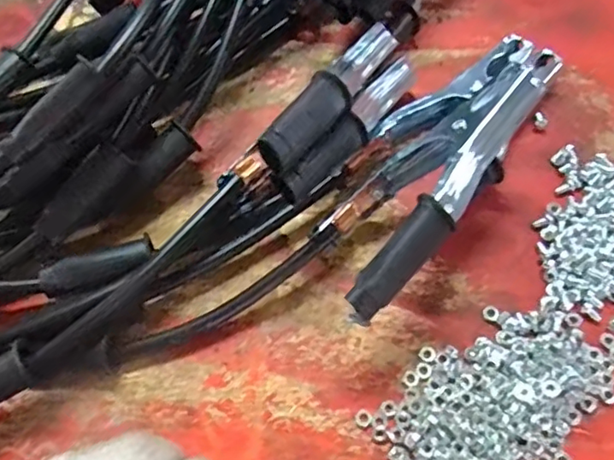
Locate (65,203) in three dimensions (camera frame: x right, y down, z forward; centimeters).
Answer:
(-13.3, -1.4, 32.3)

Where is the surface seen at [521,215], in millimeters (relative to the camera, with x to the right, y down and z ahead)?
(125, -9, 343)

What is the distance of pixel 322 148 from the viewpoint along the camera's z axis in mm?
290

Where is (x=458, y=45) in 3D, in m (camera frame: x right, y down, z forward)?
(0.103, -0.126, 0.400)

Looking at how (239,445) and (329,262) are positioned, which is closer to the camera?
(239,445)

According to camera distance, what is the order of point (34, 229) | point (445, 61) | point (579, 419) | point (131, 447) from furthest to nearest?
point (445, 61) > point (34, 229) > point (579, 419) > point (131, 447)

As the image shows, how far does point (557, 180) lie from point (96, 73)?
0.266 meters

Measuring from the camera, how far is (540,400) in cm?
29.1

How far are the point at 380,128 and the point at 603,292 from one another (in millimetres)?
150

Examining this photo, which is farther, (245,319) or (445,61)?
(445,61)

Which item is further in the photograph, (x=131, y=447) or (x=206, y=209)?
(x=206, y=209)

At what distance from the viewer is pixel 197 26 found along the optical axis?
0.347 m

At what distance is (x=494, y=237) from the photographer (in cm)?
33.8

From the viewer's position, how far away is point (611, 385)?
0.299 meters

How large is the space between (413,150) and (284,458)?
6.79 inches

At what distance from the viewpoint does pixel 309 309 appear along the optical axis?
0.322 metres

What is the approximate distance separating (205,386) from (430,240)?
139mm

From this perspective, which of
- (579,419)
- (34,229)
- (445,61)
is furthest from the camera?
(445,61)

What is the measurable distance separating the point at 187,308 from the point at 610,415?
226 millimetres

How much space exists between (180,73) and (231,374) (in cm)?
17.5

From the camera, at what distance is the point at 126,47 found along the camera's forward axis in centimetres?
30.7

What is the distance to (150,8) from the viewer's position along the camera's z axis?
31.5cm

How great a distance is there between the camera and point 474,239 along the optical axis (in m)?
0.338
